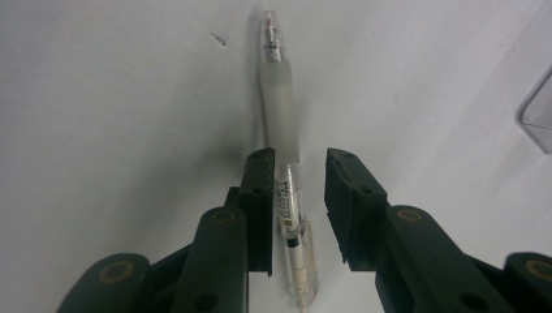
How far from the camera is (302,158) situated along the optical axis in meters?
0.126

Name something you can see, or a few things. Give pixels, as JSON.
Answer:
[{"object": "clear pen", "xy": [280, 137]}]

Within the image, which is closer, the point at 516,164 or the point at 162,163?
the point at 162,163

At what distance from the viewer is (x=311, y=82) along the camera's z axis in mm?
114

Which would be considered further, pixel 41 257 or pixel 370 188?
pixel 41 257

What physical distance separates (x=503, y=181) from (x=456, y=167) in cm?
4.8

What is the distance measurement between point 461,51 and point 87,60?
155mm

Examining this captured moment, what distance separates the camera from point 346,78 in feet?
0.390

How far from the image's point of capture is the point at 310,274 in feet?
0.465

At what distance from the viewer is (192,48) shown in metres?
0.094

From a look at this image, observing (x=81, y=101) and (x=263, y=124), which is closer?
(x=81, y=101)

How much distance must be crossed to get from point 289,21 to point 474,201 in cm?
16.4

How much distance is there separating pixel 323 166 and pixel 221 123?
0.170ft

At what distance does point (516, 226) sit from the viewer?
0.678ft

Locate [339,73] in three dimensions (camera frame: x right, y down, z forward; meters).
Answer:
(0.026, -0.034, 0.117)

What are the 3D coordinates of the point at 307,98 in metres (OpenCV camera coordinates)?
(0.013, -0.024, 0.116)

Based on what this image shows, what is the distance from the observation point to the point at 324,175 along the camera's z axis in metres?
0.133

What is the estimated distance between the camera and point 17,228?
0.315 feet
